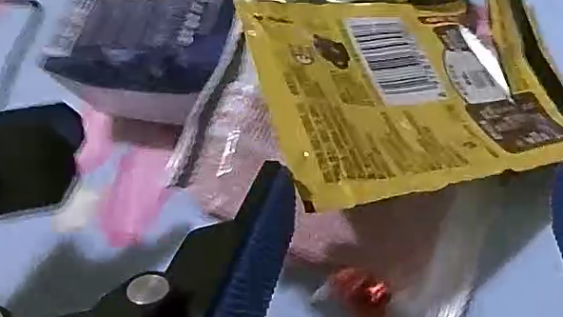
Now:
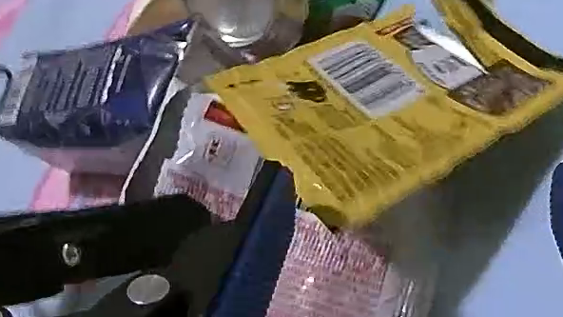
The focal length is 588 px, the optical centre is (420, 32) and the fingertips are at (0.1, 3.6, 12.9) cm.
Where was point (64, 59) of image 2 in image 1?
out of view
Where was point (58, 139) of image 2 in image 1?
[119, 79]
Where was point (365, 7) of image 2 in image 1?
out of view
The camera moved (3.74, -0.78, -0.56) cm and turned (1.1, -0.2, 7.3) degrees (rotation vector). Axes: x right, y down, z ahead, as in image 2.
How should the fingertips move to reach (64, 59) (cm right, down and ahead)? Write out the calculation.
Same point in image 1: out of view, so can't triangulate
Depth ≈ 21.4 cm
Right of the camera ≈ -15.0 cm
Down from the camera ≈ 1.1 cm
Offset = (right, down, depth) − fingertips = (-15.0, 1.1, 21.4) − (0.1, 3.6, 12.9) = (-15.1, -2.5, 8.5) cm
Is that point where the fingertips would close? no
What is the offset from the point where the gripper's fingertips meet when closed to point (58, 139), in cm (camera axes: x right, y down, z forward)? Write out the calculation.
Same point in image 1: (119, 79)
Lens distortion: too large to triangulate
Depth ≈ 19.9 cm
Right of the camera ≈ -14.4 cm
Down from the camera ≈ 4.3 cm
Offset = (right, down, depth) − fingertips = (-14.4, 4.3, 19.9) − (0.1, 3.6, 12.9) = (-14.5, 0.7, 7.0) cm
Is that point where the fingertips would close? no
